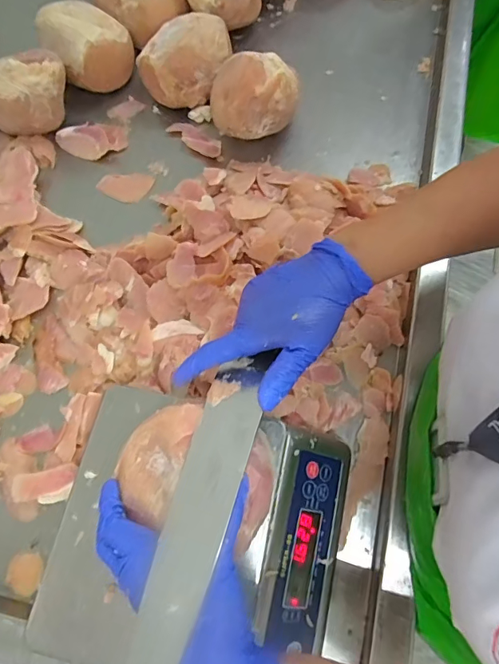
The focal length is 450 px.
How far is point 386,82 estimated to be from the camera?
26.04 inches

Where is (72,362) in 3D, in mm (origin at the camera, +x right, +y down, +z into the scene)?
(-227, 36, 590)

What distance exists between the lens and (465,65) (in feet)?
1.96

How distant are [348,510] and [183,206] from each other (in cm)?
40.2

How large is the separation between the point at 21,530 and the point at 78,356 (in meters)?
0.20

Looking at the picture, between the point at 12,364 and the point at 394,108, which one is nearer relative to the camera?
the point at 12,364

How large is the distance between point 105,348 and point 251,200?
0.26 meters

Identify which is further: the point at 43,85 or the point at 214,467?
the point at 43,85

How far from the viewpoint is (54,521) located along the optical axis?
1.762ft

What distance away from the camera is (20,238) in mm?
619

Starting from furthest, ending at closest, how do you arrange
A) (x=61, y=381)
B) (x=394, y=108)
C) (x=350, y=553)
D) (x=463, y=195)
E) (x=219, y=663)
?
(x=394, y=108)
(x=61, y=381)
(x=350, y=553)
(x=463, y=195)
(x=219, y=663)

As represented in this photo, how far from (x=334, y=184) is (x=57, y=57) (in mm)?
450

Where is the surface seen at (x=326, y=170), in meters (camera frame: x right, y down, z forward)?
(0.116, -0.245, 0.648)

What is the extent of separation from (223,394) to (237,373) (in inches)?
0.96

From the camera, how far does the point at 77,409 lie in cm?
56.1

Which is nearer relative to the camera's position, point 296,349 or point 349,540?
point 296,349

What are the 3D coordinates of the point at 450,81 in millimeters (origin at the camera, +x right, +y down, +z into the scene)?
(284, -356, 590)

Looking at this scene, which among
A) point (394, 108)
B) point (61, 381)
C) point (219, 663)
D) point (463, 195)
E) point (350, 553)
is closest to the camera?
point (219, 663)

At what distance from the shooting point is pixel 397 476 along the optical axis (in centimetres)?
48.8

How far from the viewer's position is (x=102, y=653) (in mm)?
391

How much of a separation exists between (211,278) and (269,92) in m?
0.26

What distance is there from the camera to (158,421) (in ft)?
1.17

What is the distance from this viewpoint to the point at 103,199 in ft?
2.17
